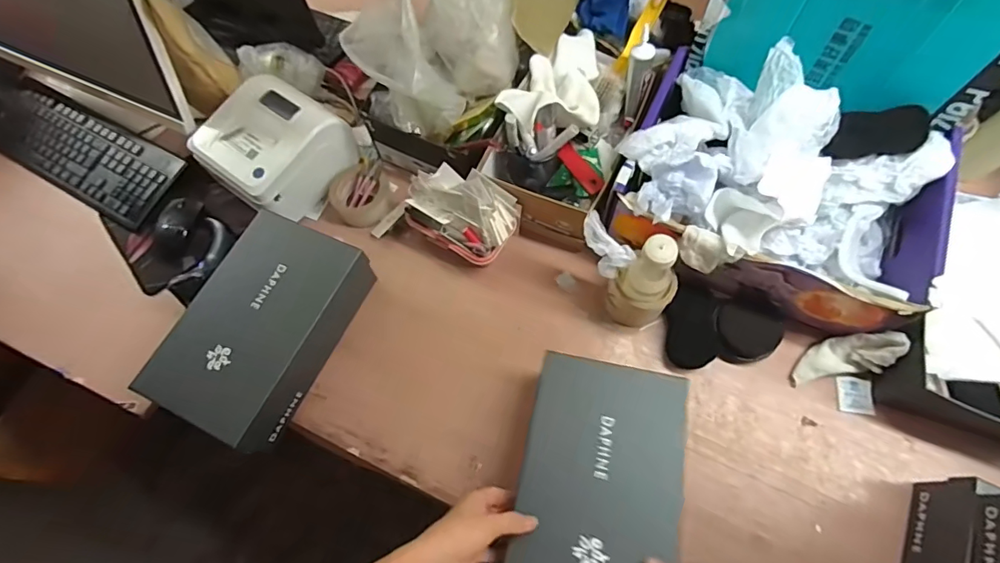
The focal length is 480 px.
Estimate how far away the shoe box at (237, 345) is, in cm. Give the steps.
Edge pixels: (321, 232), (198, 427)
Physical size ≈ 33.5 cm
Size in pixels = √((321 - 198)² + (427 - 232)²) = 231 px
Depth = focal length · physical size / size in pixels = 480 · 33.5 / 231 = 69.6 cm
